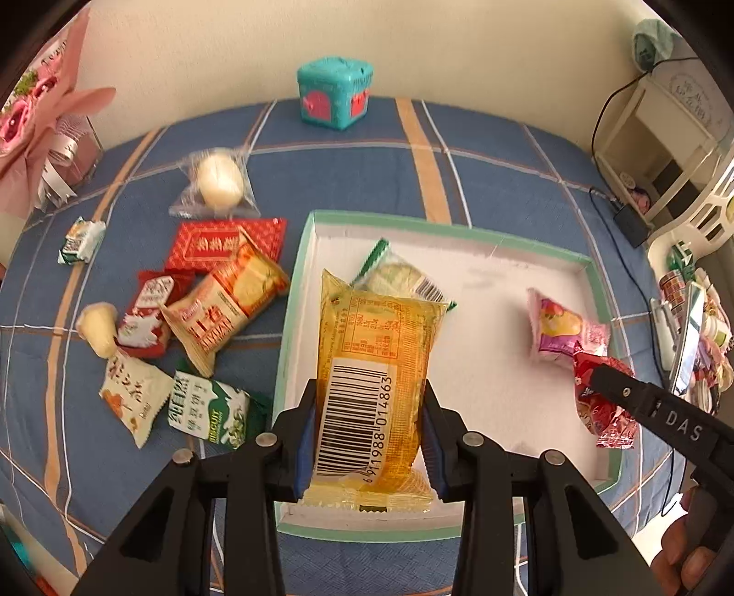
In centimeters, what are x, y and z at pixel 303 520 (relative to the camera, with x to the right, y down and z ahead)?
(-4.2, 13.7, 14.9)

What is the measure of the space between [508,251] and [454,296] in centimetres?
7.6

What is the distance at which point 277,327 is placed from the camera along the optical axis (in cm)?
20.4

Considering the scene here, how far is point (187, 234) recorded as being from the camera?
0.714ft

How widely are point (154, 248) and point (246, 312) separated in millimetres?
153

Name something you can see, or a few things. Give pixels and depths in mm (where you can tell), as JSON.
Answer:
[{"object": "blue plaid cloth", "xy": [367, 151], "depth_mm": 284}, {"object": "green-edged clear wrapper", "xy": [398, 280]}, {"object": "red rectangular packet", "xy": [224, 242], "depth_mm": 218}, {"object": "barcode label", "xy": [375, 367], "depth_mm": 103}]

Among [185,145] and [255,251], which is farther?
[185,145]

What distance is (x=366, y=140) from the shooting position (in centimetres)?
29.3

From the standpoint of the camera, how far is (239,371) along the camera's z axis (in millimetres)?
190

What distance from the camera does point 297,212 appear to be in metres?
0.243

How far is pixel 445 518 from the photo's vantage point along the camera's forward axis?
159mm

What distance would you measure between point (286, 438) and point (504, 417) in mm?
179

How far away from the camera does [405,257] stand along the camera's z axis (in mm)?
233

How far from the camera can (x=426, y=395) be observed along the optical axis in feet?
0.340

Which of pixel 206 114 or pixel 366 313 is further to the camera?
pixel 206 114

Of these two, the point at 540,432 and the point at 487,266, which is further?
the point at 487,266

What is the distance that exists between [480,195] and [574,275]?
13.9cm

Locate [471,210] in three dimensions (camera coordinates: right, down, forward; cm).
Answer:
(10.9, -10.8, 26.3)
